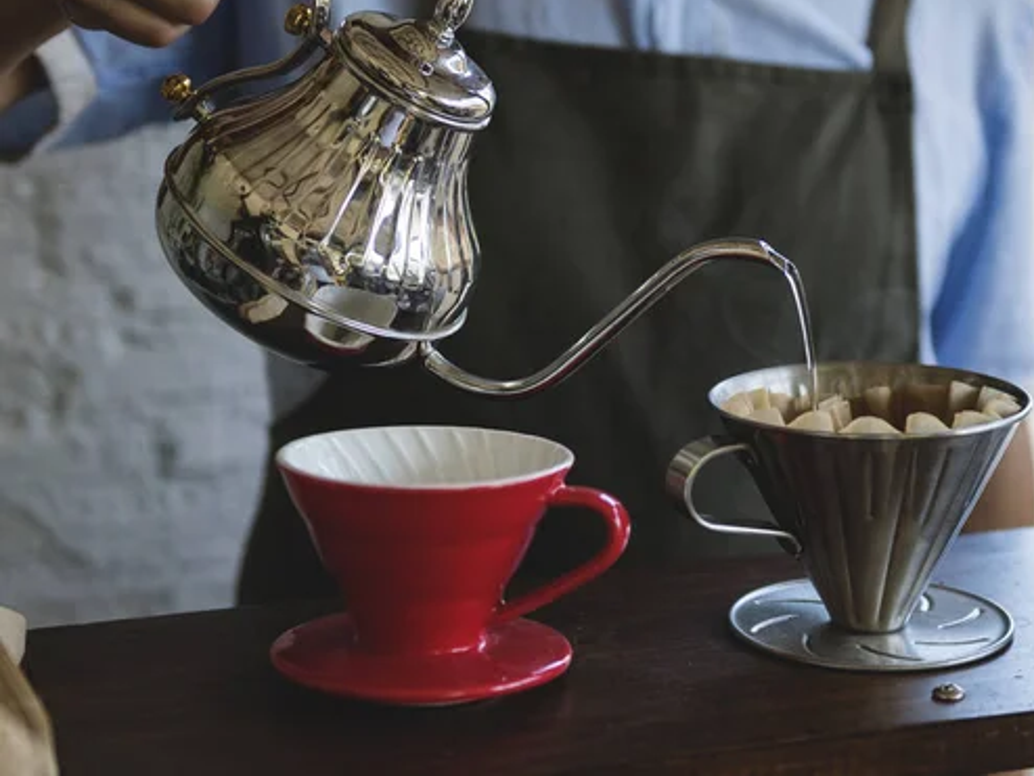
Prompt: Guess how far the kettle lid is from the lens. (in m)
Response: 0.930

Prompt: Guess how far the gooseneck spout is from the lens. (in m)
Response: 0.976

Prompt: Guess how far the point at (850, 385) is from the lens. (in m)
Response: 1.041

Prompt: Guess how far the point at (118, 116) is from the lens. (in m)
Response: 1.393

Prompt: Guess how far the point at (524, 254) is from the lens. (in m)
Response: 1.383

